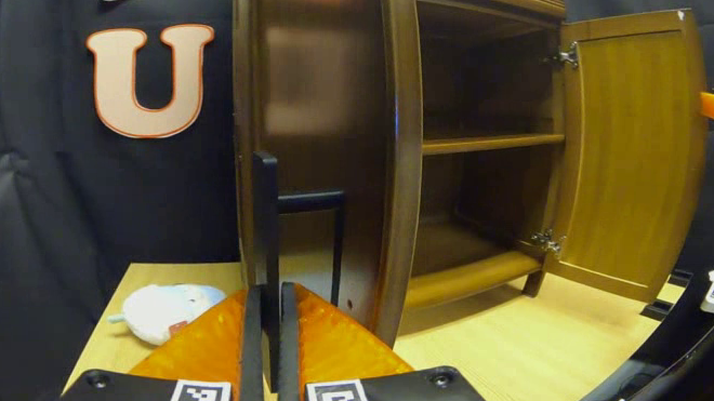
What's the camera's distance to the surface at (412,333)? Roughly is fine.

60 cm

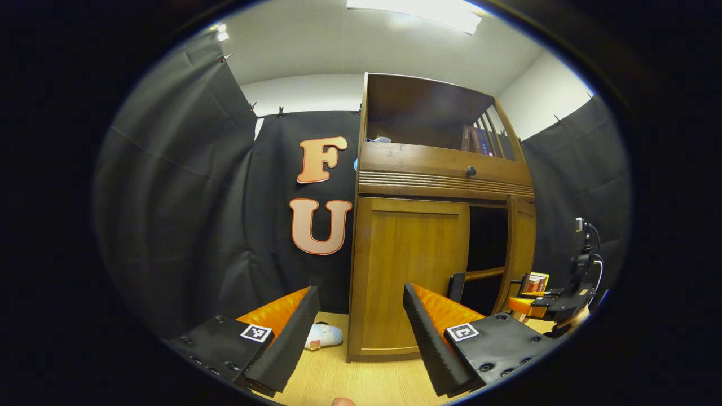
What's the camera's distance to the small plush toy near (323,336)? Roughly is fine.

46 cm

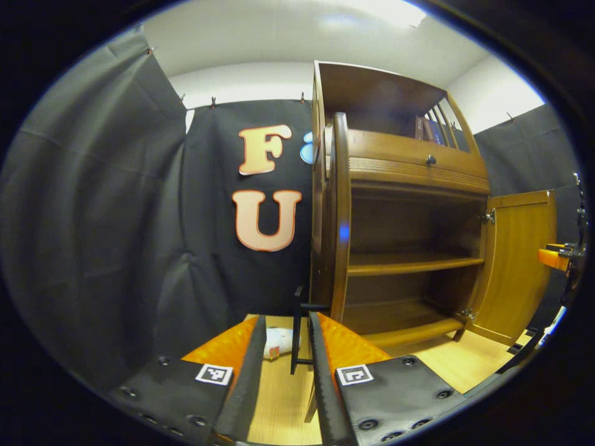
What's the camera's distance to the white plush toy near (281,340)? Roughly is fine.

54 cm

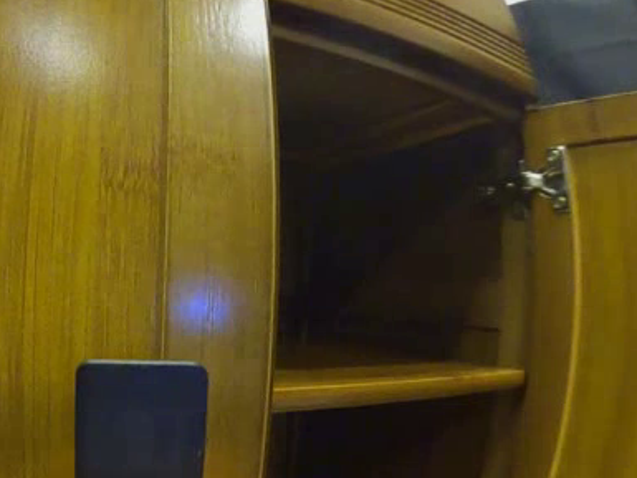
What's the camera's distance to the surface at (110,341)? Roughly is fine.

17 cm

